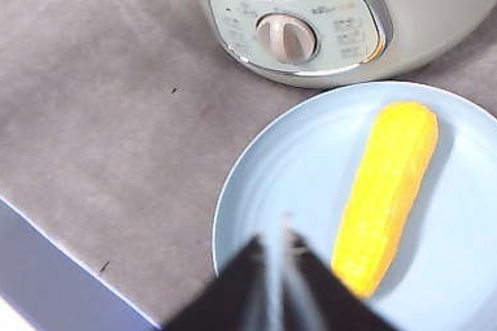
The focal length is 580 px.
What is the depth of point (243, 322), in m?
0.089
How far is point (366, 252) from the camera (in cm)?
32.9
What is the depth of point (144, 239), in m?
0.422
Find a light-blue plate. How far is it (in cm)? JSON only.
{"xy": [463, 274], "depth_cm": 33.4}
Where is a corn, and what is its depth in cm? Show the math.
Position in the image: (402, 138)
Edges: (353, 186), (410, 207)
Size in pixels = sqrt((410 - 353)^2 + (207 - 186)^2) = 61 px
Real size ≈ 3.6 cm
Distance from the camera = focal length * real size / size in pixels = 580 * 3.6 / 61 = 34.2 cm
